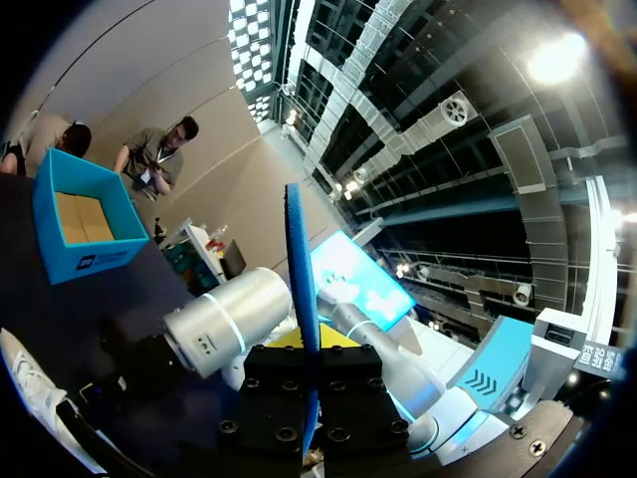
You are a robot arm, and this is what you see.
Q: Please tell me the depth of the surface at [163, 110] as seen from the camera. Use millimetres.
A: 1317
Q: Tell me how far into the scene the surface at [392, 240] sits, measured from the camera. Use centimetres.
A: 753.8
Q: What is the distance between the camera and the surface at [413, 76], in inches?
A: 113.2
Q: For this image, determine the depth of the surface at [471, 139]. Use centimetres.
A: 299.9
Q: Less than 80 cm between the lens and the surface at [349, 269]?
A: No.
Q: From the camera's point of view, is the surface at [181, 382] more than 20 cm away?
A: Yes.
